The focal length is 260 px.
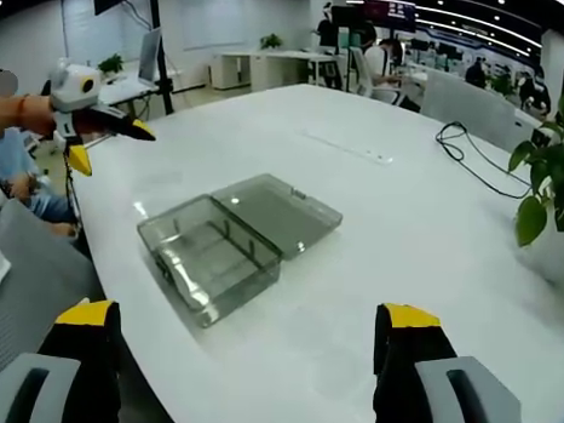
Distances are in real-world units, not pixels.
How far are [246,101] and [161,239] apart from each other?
0.81 m

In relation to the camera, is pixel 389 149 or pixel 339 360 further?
pixel 389 149

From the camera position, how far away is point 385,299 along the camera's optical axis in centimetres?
27.9

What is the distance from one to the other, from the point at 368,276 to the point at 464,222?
0.25m

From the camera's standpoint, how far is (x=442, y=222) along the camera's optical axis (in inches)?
15.30

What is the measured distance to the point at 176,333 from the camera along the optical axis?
234 mm

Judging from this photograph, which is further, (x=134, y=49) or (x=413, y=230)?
(x=134, y=49)

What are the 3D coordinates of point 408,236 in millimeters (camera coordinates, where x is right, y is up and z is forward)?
(198, -42, 363)

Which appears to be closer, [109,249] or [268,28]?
[109,249]

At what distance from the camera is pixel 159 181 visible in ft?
1.55

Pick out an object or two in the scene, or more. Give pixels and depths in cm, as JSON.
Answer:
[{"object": "box", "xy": [222, 241], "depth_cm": 34.8}]

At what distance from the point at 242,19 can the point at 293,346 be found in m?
6.17

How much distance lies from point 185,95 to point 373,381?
522.4 centimetres

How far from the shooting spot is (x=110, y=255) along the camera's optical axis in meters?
0.31

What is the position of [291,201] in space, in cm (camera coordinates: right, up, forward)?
(1.4, 1.5, 39.3)

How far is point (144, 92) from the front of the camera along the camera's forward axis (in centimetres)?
76.6

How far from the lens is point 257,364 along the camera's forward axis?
0.22 meters

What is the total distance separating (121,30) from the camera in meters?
3.17
